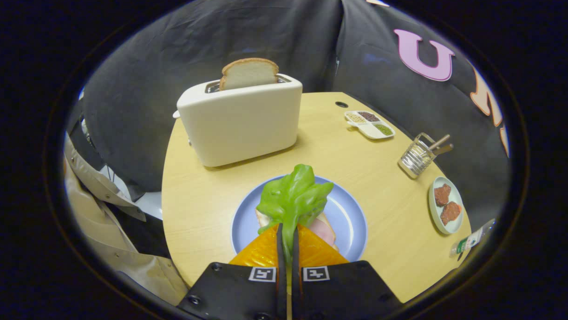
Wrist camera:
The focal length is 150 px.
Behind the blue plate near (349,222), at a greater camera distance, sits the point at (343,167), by eleven centimetres.
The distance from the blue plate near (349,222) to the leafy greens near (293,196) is fourteen centimetres.
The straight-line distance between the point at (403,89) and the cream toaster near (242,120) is sixty-four centimetres.
